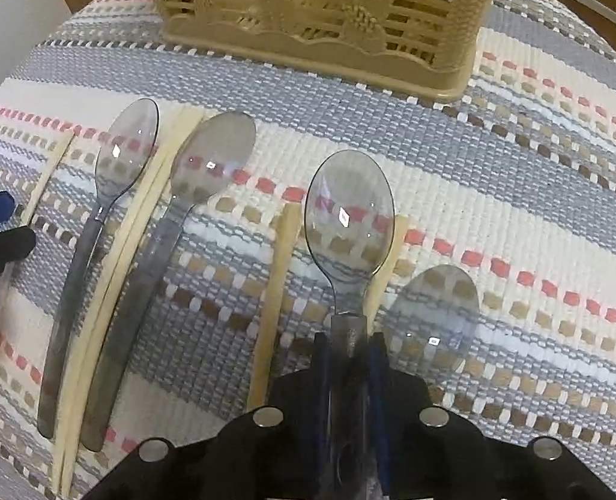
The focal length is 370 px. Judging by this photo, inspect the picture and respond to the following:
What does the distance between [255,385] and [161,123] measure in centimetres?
13.5

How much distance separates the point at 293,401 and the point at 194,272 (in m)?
0.078

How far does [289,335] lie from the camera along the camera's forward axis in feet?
0.444

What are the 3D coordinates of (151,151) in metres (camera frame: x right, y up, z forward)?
(-0.078, 0.048, 0.167)

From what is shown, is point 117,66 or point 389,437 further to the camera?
point 117,66

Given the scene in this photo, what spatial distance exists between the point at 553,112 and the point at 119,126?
236 millimetres

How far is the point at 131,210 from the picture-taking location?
0.504 feet

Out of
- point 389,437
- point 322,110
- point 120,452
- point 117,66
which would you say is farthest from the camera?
point 117,66

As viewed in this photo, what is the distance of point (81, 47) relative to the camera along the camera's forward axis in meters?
0.207

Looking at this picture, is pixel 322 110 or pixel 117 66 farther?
pixel 117 66

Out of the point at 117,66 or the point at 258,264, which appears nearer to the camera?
the point at 258,264

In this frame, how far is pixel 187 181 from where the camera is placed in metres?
0.158

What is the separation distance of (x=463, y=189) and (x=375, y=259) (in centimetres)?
5.2

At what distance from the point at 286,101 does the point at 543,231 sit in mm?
135

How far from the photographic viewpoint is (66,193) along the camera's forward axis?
0.542ft

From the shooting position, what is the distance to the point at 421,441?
0.230ft

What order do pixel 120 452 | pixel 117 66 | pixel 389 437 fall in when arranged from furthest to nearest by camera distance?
1. pixel 117 66
2. pixel 120 452
3. pixel 389 437

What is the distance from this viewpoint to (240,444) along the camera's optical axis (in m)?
0.070

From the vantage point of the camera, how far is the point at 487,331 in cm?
13.0

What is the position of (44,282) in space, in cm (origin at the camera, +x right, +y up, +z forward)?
(-13.4, -1.5, 15.1)

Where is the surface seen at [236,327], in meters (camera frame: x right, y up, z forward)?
(-0.028, -0.029, 0.138)

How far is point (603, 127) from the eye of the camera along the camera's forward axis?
0.155m
